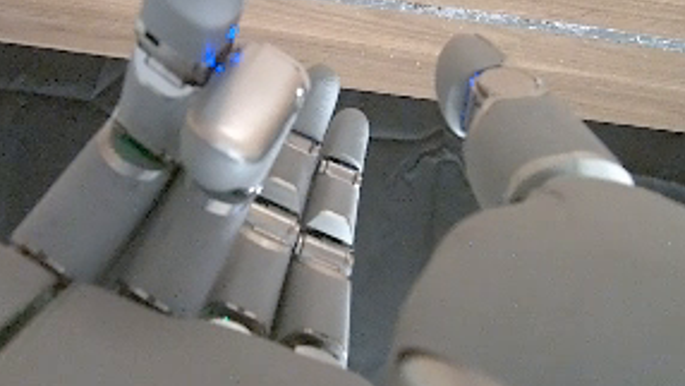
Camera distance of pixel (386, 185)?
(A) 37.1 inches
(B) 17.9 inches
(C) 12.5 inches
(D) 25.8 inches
D
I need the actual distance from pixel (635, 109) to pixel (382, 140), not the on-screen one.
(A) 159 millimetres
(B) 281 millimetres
B
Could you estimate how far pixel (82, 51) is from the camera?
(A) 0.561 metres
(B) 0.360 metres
A
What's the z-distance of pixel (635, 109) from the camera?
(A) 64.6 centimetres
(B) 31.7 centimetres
A
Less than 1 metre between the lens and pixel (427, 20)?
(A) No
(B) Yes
B
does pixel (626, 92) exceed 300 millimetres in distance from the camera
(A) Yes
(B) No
A
